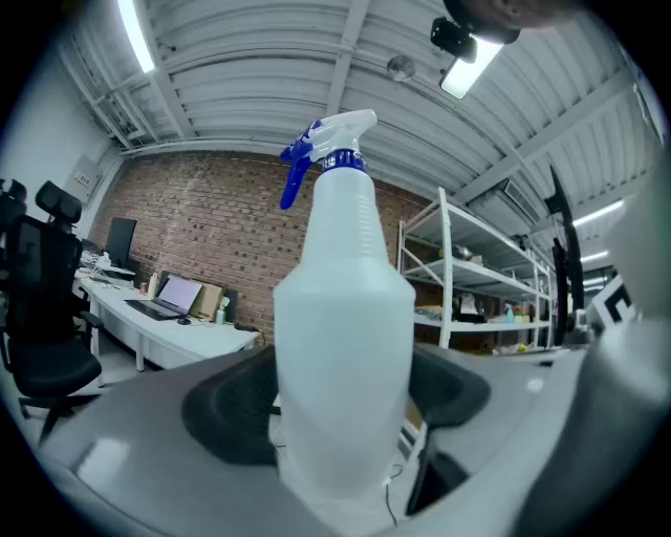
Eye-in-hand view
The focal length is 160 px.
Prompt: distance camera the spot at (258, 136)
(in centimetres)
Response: Maybe 147.4 centimetres.

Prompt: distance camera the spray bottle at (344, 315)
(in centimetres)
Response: Maybe 5.5 centimetres.

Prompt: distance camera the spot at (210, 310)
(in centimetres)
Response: Maybe 89.1 centimetres.

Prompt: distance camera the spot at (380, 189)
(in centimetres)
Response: Maybe 169.6 centimetres.

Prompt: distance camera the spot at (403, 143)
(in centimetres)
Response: Maybe 146.8 centimetres.

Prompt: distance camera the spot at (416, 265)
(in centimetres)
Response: Maybe 154.0 centimetres.

